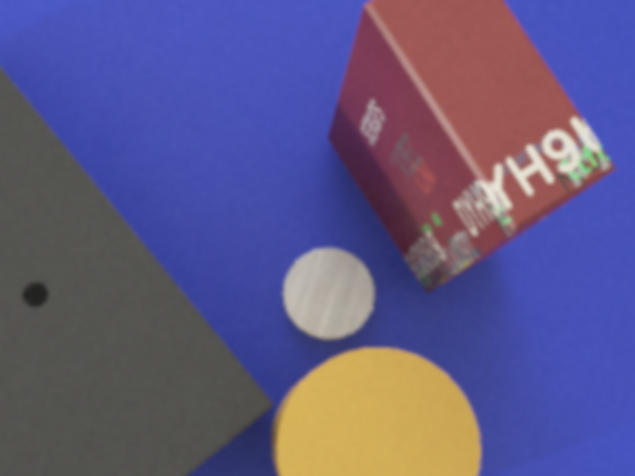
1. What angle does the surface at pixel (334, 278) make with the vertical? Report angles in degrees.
90 degrees
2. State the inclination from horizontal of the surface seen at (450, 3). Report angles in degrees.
0 degrees
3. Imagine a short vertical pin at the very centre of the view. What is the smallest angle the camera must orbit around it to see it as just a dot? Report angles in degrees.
10 degrees
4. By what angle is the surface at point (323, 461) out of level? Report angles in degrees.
0 degrees
